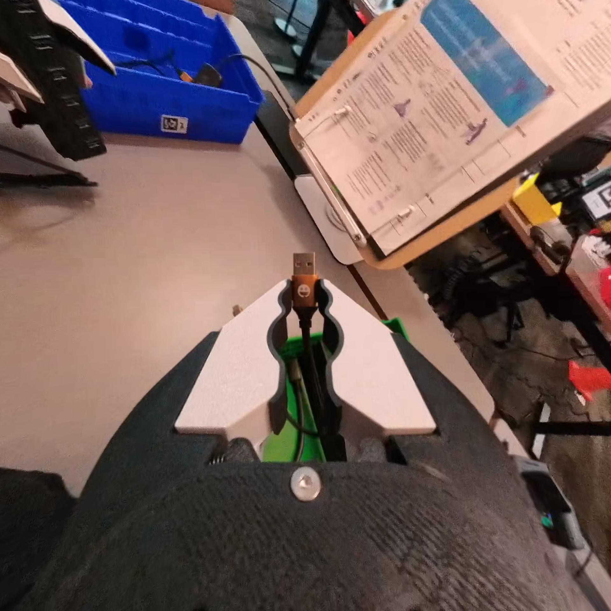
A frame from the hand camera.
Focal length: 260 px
Please compute the straight-line distance between the surface at (152,422) and the surface at (345,73). (in cm) Use a full sentence.
The 3D distance between the surface at (152,422) and the surface at (345,73) comes to 54.2 cm.
Please compute the straight-line distance between the surface at (333,216) and the surface at (447,105). (in cm) Use a full sentence.
The 3D distance between the surface at (333,216) and the surface at (447,105) comes to 26.4 cm.
Please compute the straight-line distance between the surface at (307,225) and the surface at (356,49). (in cm) Use a full sentence.
The 3D distance between the surface at (307,225) and the surface at (356,49) comes to 27.8 cm.
What distance is the surface at (345,73) from the camera at? (in cm) Use a full sentence.
The distance from the camera to the surface at (345,73) is 41.2 cm.
What distance is the surface at (447,105) from the camera at? (in cm) Use a full sentence.
From where the picture was taken, the surface at (447,105) is about 36.1 cm away.
Looking at this photo, is the surface at (356,49) farther from the camera than the surface at (547,142)?
yes
